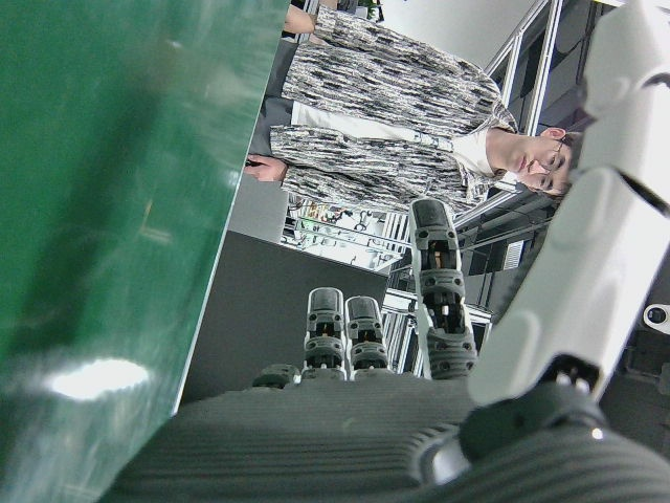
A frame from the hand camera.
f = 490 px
Does the spot at pixel [389, 123] lie beyond 600 millimetres of the camera? (Y/N) Answer: Y
How far away does the spot at pixel [329, 74] sit from the point where this was shot, in mm? Answer: approx. 1272 millimetres
Find the difference in distance from the camera, the spot at pixel [456, 151] versus the spot at pixel [621, 145]. [mm] Answer: approx. 1272 millimetres
what depth is the spot at pixel [617, 286] at
[mm] Answer: approx. 75 millimetres
